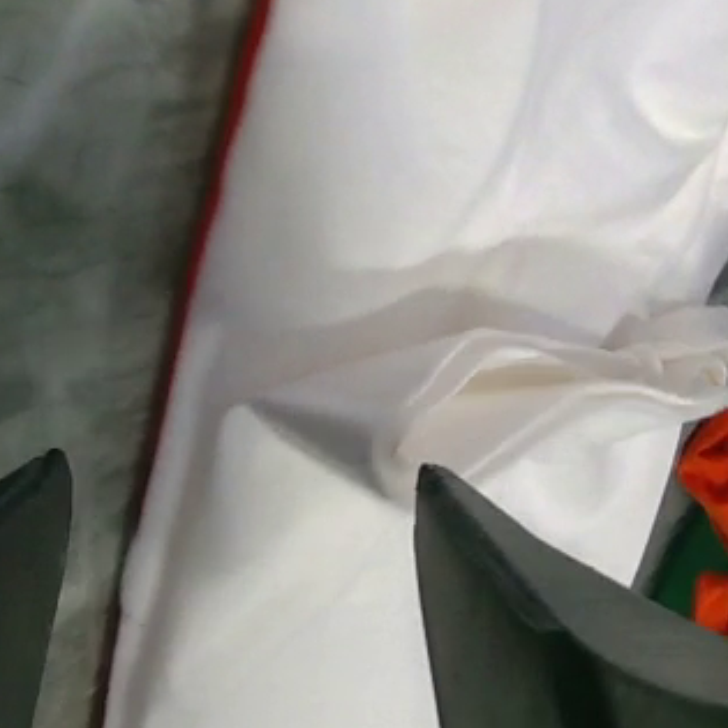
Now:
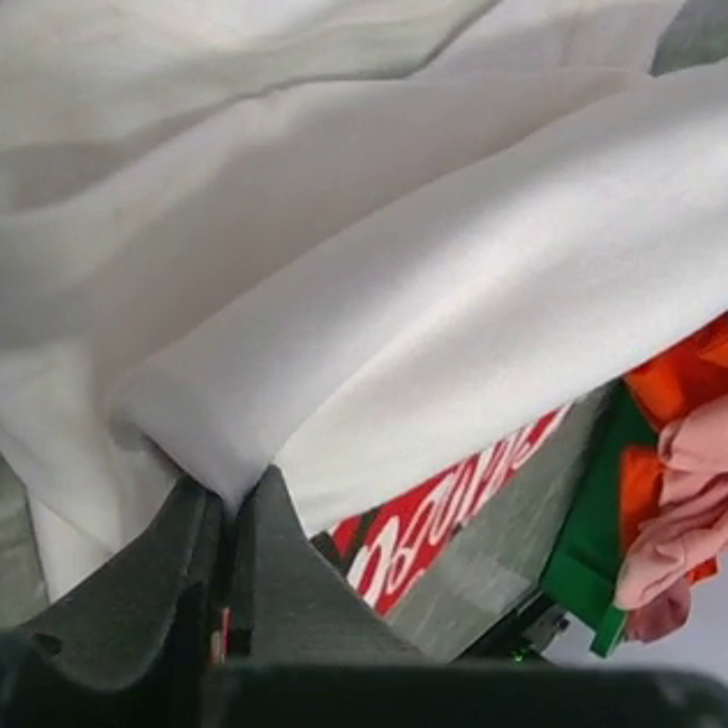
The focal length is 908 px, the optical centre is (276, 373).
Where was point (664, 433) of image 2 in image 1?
out of view
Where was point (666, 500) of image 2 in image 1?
out of view
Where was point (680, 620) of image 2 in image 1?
out of view
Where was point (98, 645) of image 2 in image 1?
on the gripper
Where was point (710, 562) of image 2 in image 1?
out of view
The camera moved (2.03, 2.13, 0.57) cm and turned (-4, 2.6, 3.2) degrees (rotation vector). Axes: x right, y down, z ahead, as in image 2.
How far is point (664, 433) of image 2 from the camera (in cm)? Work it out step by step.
Match in image 1: out of view, so can't triangulate
Depth by eye ~ 47.3 cm
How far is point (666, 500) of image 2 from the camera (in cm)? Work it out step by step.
Match in image 1: out of view, so can't triangulate
Depth by eye ~ 49.8 cm
